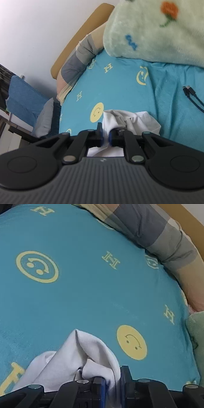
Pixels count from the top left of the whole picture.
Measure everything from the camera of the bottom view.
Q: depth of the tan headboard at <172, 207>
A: 88.6 cm
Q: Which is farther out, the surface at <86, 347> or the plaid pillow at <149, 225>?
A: the plaid pillow at <149, 225>
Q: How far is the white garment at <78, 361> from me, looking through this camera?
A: 15.8 cm
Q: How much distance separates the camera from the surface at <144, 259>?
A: 64.6 cm
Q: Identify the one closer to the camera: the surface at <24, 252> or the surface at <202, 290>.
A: the surface at <24, 252>
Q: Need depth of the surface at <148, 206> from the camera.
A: 66.9 cm
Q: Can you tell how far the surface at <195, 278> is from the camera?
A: 70.5 cm
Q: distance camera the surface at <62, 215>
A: 50.6 cm
